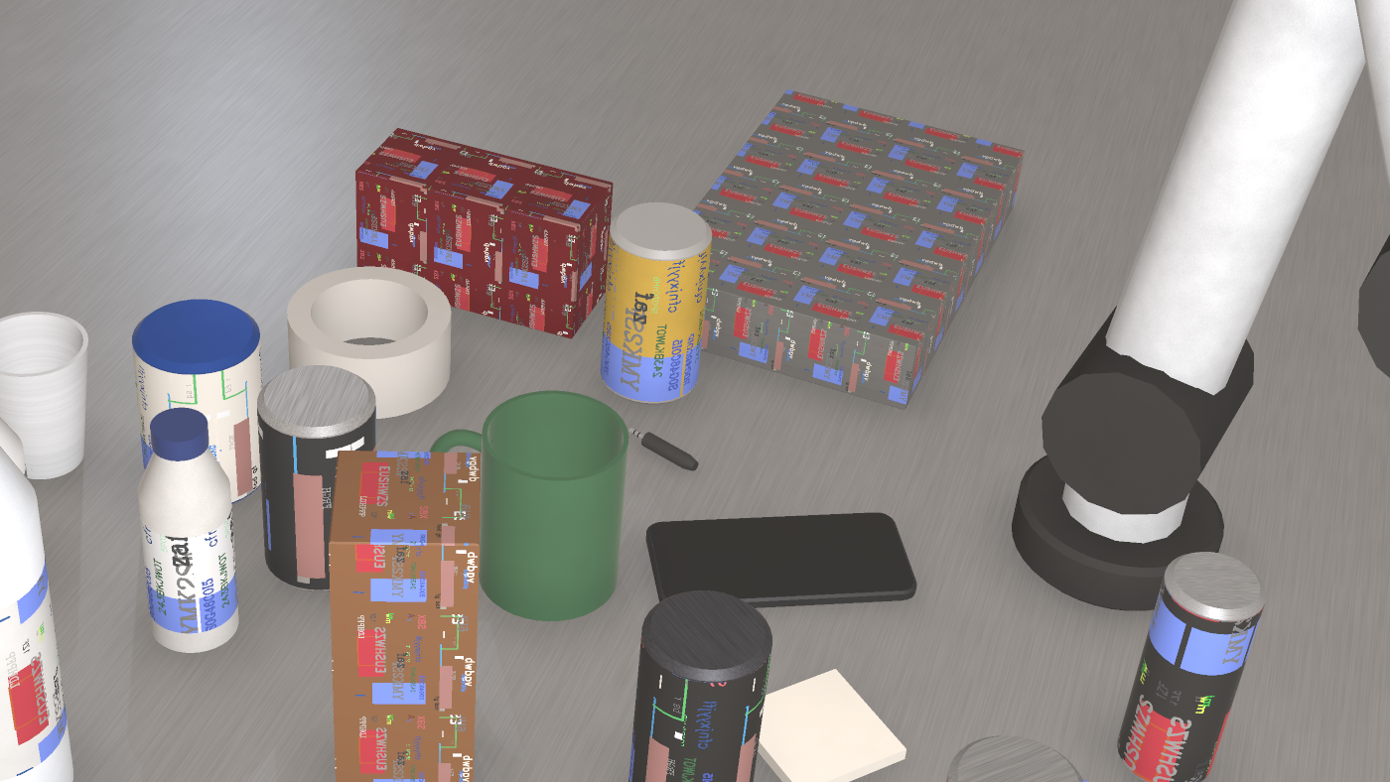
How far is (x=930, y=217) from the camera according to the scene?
1.54m

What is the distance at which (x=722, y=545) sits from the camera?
129.7cm

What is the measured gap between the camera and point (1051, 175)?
5.593ft

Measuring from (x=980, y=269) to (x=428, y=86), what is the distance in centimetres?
48.3

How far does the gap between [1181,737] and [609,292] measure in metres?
0.47

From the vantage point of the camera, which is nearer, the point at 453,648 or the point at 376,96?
the point at 453,648

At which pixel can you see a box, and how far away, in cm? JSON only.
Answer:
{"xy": [486, 229], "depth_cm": 144.2}

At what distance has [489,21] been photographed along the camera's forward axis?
183.9 centimetres

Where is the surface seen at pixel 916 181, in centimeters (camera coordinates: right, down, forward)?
(16.4, -15.5, 157.6)

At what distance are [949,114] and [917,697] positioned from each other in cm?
69.2

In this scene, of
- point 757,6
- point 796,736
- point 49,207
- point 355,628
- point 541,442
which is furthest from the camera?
point 757,6

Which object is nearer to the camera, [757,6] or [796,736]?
[796,736]

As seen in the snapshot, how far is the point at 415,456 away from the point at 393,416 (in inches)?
13.76

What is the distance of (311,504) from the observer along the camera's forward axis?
1.20 meters

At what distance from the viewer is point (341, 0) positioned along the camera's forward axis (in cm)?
184.8

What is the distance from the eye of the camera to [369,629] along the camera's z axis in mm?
1021

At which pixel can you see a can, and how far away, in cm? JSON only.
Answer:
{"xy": [306, 463], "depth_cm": 118.5}

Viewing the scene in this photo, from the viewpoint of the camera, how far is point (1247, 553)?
1.34m

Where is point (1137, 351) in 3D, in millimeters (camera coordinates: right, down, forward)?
(252, -22, 1216)
